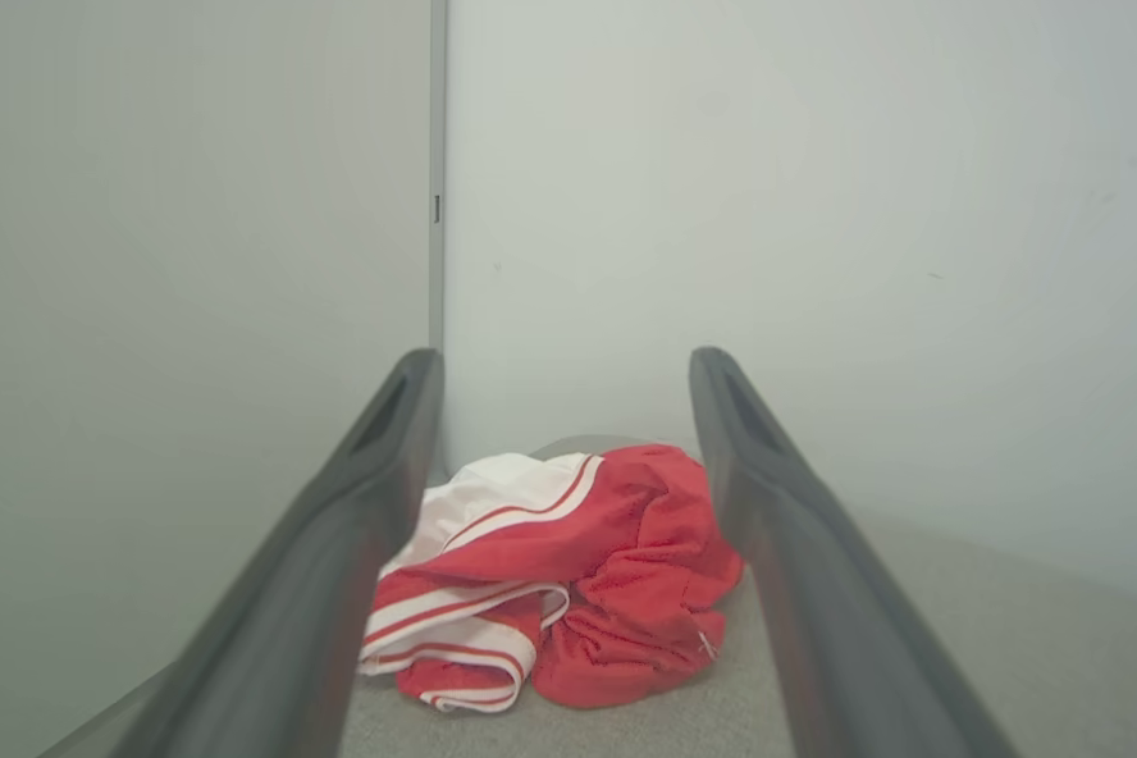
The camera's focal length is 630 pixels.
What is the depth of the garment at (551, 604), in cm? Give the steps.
Real size ≈ 13.9 cm
Edges: (541, 460), (558, 703)
Size in the image = √((558 − 541)² + (703 − 460)²) = 244 px
Depth = focal length × real size / size in the image = 630 × 13.9 / 244 = 35.9 cm
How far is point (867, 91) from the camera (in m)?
0.588
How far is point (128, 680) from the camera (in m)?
0.629
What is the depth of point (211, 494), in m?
0.674
